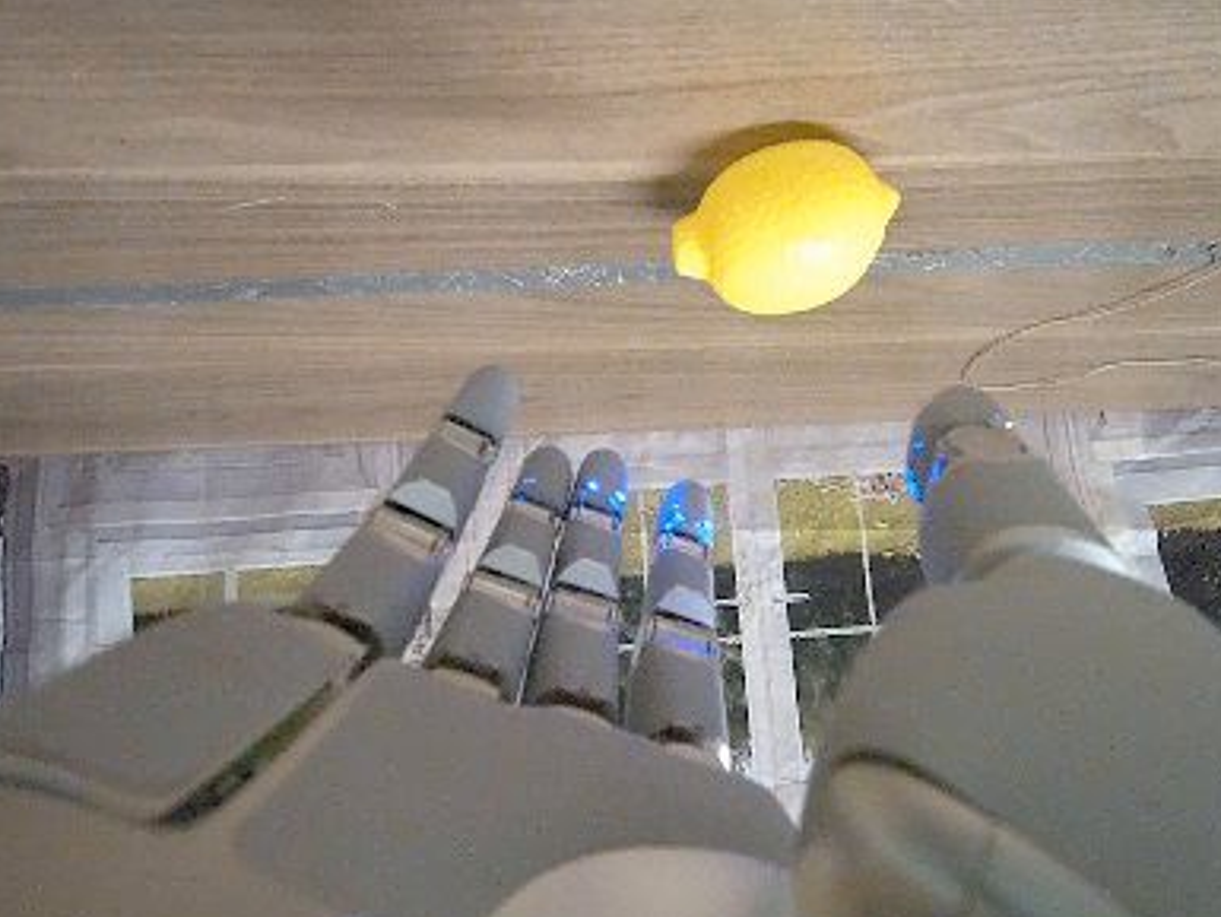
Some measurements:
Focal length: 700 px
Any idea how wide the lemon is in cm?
approximately 6.6 cm
